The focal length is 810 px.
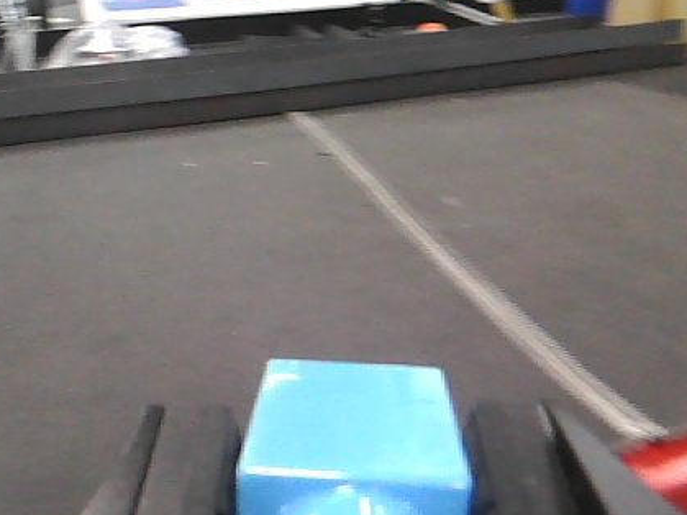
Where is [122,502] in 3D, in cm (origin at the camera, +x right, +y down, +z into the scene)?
(-2.5, 2.7, 9.2)

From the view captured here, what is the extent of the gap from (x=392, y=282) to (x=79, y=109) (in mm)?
591

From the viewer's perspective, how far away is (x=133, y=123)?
117.7 cm

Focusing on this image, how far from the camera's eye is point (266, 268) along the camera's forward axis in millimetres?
819

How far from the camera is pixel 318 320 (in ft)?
2.40

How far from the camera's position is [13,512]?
1.711 feet

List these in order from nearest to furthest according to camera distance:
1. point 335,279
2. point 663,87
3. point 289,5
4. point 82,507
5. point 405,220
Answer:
point 82,507, point 335,279, point 405,220, point 663,87, point 289,5

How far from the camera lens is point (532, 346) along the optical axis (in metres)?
0.69

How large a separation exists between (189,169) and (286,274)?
32.1 centimetres

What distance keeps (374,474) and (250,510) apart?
16 millimetres

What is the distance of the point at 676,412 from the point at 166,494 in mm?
586

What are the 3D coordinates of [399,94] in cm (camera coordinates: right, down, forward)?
(9.2, -26.9, 133.3)

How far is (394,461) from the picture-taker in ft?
0.34

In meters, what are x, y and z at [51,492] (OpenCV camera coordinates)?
(-0.189, 0.153, 0.536)

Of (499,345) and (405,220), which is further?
(405,220)

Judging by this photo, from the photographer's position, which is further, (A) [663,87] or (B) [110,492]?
(A) [663,87]

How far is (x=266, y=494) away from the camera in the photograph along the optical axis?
100 millimetres

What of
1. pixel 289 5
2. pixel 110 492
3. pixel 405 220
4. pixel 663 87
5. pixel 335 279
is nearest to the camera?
pixel 110 492

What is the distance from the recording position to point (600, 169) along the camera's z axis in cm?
104.4

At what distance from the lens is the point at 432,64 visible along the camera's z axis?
4.382 ft

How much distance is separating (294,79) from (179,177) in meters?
0.29

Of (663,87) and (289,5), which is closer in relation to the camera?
(663,87)

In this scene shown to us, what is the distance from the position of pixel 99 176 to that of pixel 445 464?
998mm
